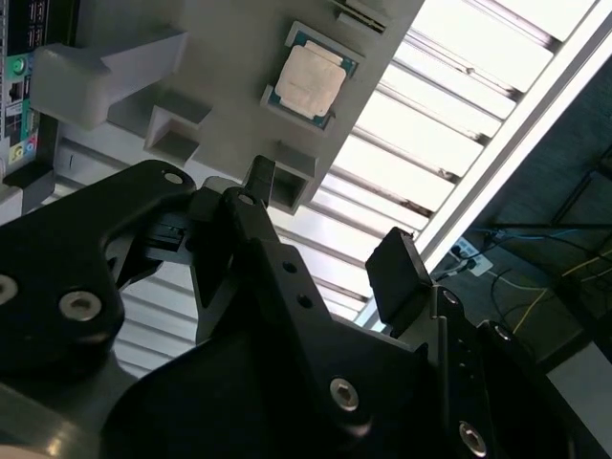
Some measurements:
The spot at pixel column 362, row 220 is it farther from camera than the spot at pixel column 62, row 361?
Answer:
yes
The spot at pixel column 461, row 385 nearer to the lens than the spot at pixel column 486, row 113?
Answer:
yes
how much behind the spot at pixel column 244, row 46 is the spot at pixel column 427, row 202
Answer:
The gap is 69 mm.
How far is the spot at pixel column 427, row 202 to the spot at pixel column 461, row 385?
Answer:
Approximately 285 mm.
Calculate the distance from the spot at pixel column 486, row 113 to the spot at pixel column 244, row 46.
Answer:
Estimated: 197 mm.
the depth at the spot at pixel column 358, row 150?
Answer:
Maybe 321 mm.
